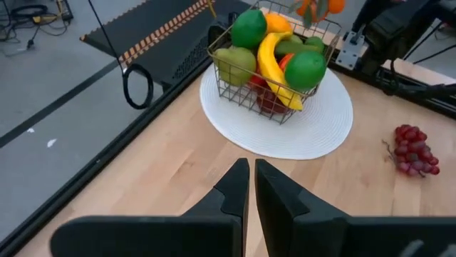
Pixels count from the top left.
### Does the pear at column 236, row 56 fit in 9.9 cm of space side to side?
A. Yes
B. No
A.

